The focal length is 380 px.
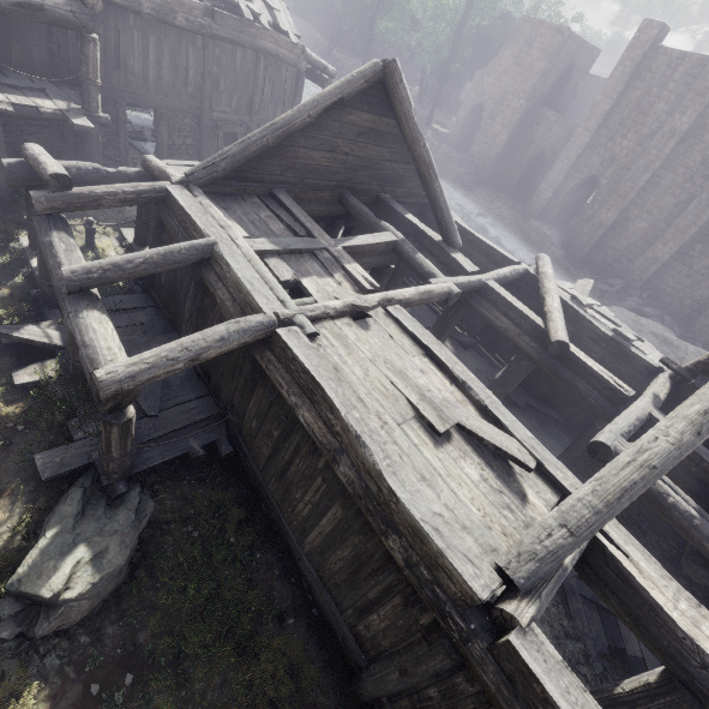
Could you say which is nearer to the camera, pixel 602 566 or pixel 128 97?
pixel 602 566

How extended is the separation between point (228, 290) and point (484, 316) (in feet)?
22.0

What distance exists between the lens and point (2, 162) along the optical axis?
7.91 metres

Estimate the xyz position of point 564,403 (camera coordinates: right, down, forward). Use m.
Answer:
(6.48, 1.53, 11.96)

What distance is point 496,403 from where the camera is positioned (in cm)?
642

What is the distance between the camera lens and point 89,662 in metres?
5.05

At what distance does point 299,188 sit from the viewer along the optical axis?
10070 millimetres

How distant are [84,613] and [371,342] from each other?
18.6ft

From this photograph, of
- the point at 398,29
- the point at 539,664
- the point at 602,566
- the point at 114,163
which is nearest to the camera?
the point at 539,664

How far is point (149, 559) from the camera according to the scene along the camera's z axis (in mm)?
6071

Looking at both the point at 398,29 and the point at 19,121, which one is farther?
the point at 398,29

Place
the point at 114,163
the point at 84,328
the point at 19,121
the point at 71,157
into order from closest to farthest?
the point at 84,328
the point at 19,121
the point at 71,157
the point at 114,163

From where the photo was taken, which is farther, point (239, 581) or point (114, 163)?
point (114, 163)

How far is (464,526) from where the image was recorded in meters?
4.66

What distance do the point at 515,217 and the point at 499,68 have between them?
11.9 meters

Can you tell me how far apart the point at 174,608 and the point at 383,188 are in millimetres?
11591

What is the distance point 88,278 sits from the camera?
5.98 m

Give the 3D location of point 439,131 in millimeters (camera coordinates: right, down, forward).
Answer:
(8642, -22691, 39782)

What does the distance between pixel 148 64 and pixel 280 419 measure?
46.2 ft

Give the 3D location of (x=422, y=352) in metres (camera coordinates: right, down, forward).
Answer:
(1.23, -0.04, 6.97)

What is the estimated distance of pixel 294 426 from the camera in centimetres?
605

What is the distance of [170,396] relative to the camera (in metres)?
7.83

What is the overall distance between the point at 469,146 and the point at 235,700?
3932 cm
